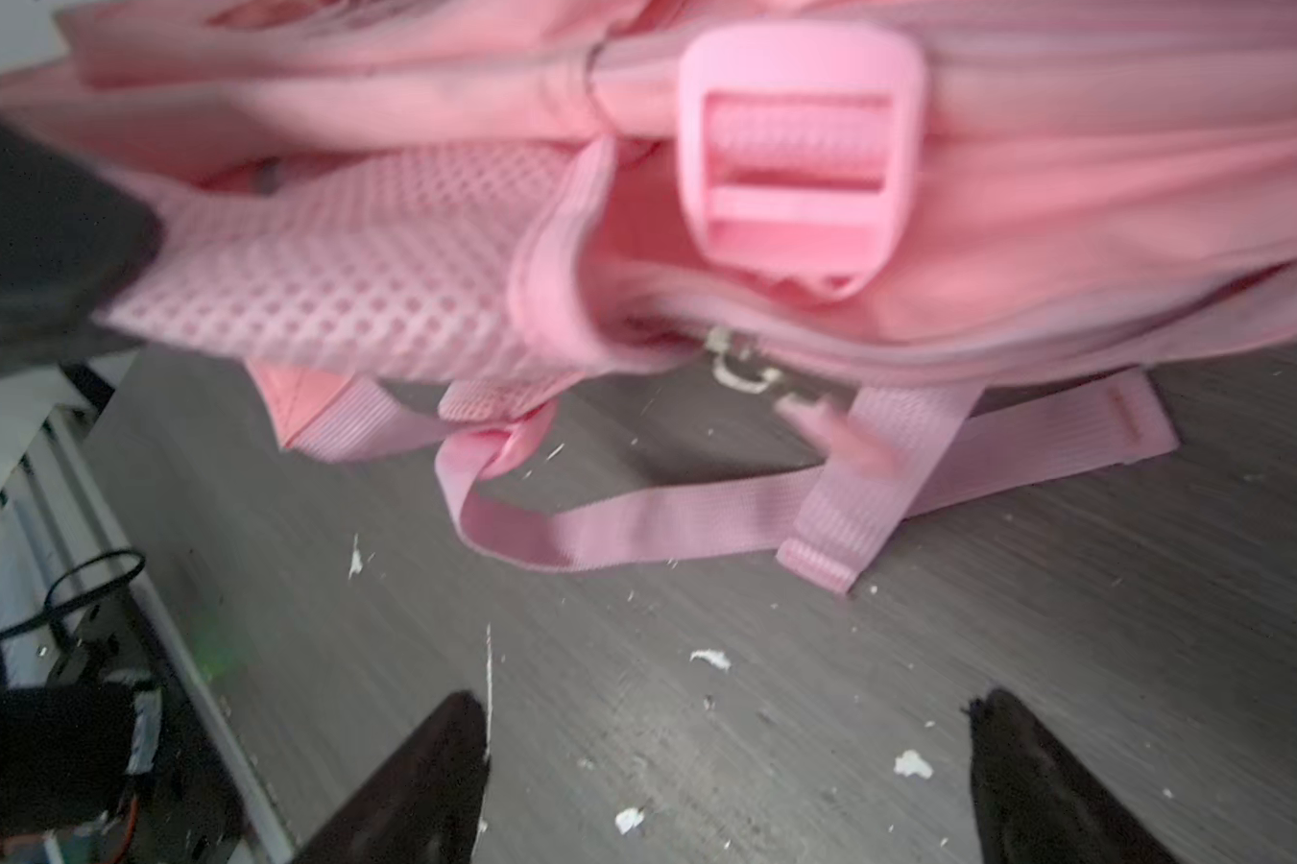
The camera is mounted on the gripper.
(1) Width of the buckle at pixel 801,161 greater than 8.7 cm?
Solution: No
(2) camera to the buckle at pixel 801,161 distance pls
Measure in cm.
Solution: 9.7 cm
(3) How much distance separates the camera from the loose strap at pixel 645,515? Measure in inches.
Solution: 10.5 in
